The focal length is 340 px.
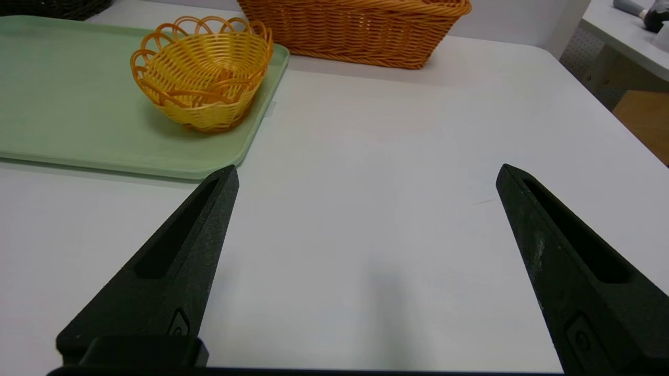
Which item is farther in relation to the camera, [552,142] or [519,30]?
[519,30]

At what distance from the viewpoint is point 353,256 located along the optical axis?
219 millimetres

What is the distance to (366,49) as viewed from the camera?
1.395ft

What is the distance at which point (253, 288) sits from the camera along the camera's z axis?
197 millimetres

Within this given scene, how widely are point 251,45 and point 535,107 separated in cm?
33.3

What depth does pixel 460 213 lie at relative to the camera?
25.5cm

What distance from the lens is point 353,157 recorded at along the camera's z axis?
11.64 inches

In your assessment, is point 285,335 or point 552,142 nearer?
point 285,335

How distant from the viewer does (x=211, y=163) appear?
0.271 m

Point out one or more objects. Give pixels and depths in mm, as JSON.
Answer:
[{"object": "green tray", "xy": [63, 94], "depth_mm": 329}, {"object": "small yellow wicker basket", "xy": [203, 79], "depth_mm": 346}]

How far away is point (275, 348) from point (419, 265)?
0.101m

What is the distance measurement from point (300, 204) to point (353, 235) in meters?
0.047

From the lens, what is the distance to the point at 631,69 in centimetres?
73.2

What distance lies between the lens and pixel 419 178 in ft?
0.925

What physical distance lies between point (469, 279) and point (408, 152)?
0.134 meters

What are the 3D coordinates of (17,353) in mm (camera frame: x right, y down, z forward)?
(-154, 79, 162)

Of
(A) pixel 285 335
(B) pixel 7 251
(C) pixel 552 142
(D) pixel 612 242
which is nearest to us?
(A) pixel 285 335

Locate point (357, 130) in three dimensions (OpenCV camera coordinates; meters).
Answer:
(0.020, -0.057, 0.327)
